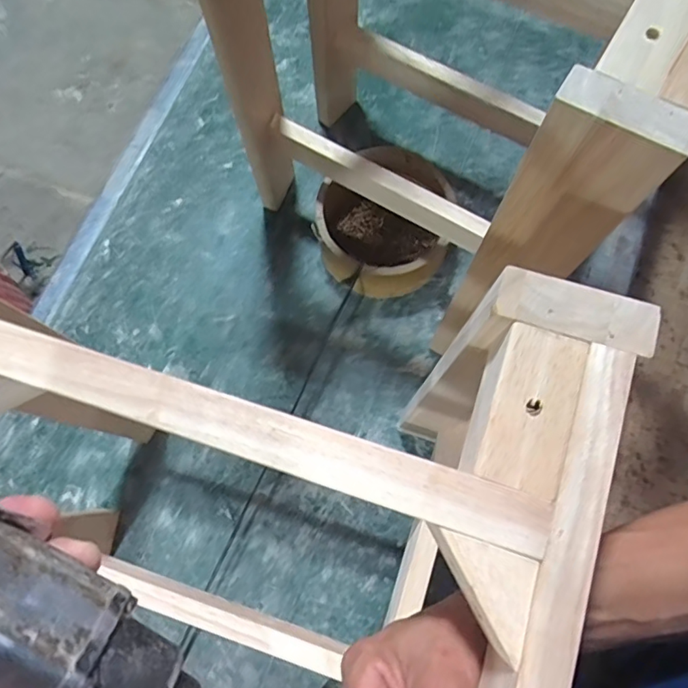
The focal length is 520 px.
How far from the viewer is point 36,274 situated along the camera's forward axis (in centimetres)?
147.1

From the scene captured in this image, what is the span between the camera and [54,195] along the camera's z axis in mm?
1624

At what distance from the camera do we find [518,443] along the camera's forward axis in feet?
0.831

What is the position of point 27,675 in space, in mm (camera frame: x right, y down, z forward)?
(-104, 109, 172)

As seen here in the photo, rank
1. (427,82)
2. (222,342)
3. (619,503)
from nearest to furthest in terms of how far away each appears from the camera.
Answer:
1. (427,82)
2. (222,342)
3. (619,503)

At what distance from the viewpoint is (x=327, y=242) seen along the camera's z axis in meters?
0.789

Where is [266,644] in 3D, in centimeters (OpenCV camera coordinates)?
(-8.4, 32.7, 56.7)

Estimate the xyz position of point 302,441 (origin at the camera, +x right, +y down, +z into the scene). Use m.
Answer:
(-0.021, 0.048, 0.259)

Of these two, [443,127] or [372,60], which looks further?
[443,127]

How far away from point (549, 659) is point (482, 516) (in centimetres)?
6.4

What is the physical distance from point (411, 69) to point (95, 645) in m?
0.783

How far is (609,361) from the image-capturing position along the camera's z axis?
26.3 centimetres

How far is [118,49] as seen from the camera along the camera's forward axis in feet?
5.463

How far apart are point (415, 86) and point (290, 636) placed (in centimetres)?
75.9

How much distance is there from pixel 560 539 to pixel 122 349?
2.511 feet

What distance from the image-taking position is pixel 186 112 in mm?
935

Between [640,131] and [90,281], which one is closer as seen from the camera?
[640,131]

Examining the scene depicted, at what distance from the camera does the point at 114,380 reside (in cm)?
27.1

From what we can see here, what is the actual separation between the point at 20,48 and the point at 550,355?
195.4 centimetres

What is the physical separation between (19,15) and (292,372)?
172.1 centimetres

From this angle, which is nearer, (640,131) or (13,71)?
(640,131)

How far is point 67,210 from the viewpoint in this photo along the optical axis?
1.640 metres

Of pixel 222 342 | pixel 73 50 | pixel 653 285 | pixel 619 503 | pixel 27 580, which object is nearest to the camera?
pixel 27 580
